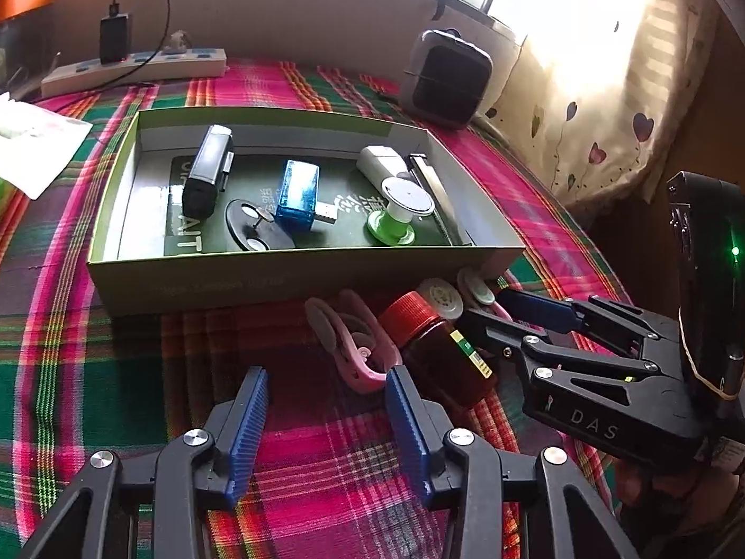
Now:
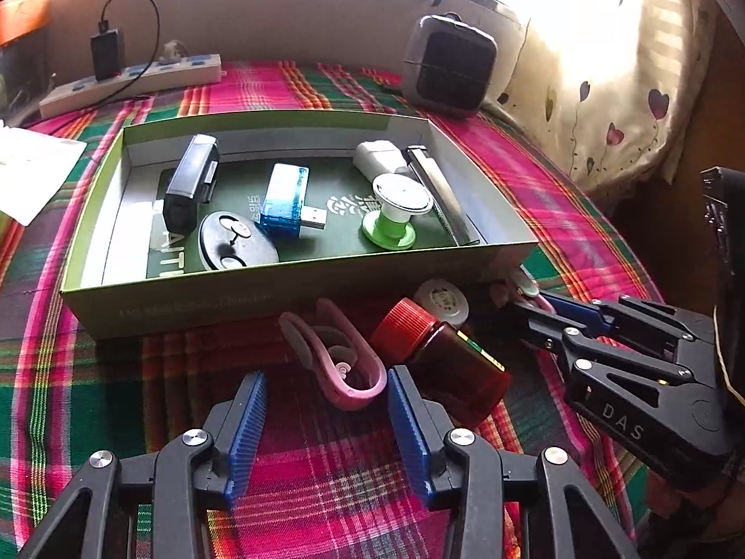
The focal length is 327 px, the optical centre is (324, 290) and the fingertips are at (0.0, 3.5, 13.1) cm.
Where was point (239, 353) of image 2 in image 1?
[259, 334]
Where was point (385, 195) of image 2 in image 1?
[393, 196]
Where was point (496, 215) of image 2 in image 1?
[488, 221]
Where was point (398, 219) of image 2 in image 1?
[402, 219]
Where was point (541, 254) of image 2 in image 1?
[525, 261]
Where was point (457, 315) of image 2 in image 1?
[453, 311]
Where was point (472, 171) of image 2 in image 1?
[466, 181]
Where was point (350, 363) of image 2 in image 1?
[370, 349]
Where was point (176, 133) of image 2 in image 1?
[189, 122]
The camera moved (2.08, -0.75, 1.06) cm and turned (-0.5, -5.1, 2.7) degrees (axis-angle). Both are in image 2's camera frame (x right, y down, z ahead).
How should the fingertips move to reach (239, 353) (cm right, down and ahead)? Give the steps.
In image 1: (259, 334)
Lens distortion: small
Corrected for the turn = (259, 334) rotated by (0.5, 5.1, -2.7) degrees = (291, 333)
Shift in x = 291 - 239 = 52 px
Pixels from centre = 291 - 324 = -33 px
Depth = (focal length * move right - pixels from centre * move ahead) / shift = (327 * 2.08 - (-33) * 1.06) / 52 = (680.16 - (-34.98)) / 52 = 715.14 / 52 = 13.8 cm
Right of the camera = (x - centre x) * depth / focal length = (239 - 324) * 13.8 / 327 = -3.6 cm
Down from the camera = (y - centre y) * depth / focal length = (353 - 290) * 13.8 / 327 = 2.7 cm
From the fingertips = (right, down, depth) - fingertips = (-3.6, 2.7, 13.8) - (0.0, 3.5, 13.1) = (-3.6, -0.8, 0.7) cm
If I closed now, would that point be between the fingertips? maybe
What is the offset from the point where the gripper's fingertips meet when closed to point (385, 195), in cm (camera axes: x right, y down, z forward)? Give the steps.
In image 1: (393, 196)
Lens distortion: small
Corrected for the turn = (393, 196) rotated by (0.5, 5.1, -2.7) degrees = (420, 187)
Shift in x = 420 - 385 = 35 px
Pixels from centre = 420 - 324 = 96 px
Depth = (focal length * move right - pixels from centre * move ahead) / shift = (327 * 2.08 - 96 * 1.06) / 35 = (680.16 - 101.76) / 35 = 578.4 / 35 = 16.5 cm
Right of the camera: about 3.2 cm
Down from the camera: about -5.0 cm
From the fingertips = (right, down, depth) - fingertips = (3.2, -5.0, 16.5) - (0.0, 3.5, 13.1) = (3.2, -8.5, 3.4) cm
If I closed now, would that point be between the fingertips? no
